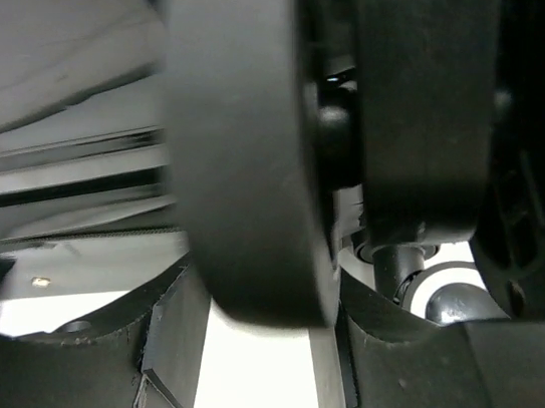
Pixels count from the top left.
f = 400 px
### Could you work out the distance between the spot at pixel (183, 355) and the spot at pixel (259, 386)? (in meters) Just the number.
0.131

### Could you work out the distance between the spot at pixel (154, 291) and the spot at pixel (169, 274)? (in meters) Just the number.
0.015

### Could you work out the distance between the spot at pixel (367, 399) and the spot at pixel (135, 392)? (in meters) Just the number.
0.037

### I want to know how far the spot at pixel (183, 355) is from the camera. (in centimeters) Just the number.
9.6

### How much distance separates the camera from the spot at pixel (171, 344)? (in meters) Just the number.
0.085

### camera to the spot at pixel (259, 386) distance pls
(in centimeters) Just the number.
21.1

